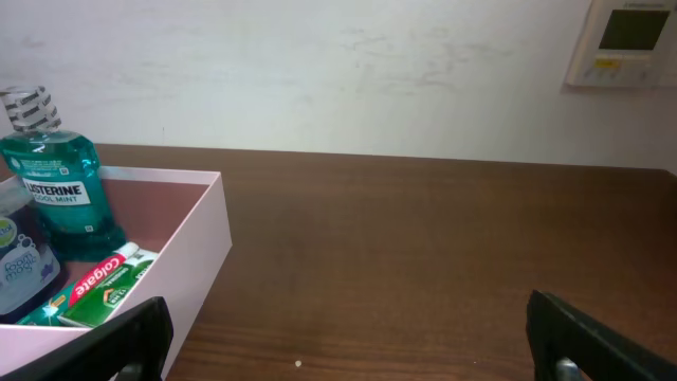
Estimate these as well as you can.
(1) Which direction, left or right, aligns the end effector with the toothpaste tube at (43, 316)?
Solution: Left.
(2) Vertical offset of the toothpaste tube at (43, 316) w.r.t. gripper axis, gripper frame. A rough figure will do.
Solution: Down 13 cm.
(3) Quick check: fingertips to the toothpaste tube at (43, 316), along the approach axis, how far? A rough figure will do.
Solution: Around 13 cm.
